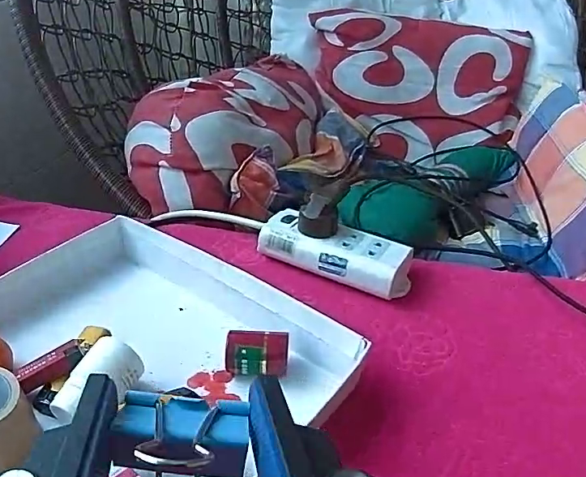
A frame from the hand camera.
Give the depth of the spot at <417, 12> relative to the camera. [mm]
approx. 862mm
Give the depth of the spot at <514, 363> relative to the camera. [mm]
approx. 341mm
Give the depth of the spot at <239, 27> relative to the camera. [mm]
approx. 845mm
Give the depth of the spot at <440, 83> relative to the camera. [mm]
approx. 772mm
Give the depth of the spot at <283, 135> relative to the camera. [mm]
approx. 614mm
Give the depth of the spot at <409, 237> relative to the camera. [mm]
approx. 514mm
Guess how far the spot at <191, 236> is from the lens. [mm]
approx. 471mm
So how far is the spot at <283, 135> from the spot at <514, 363> in mm?
approx. 391mm
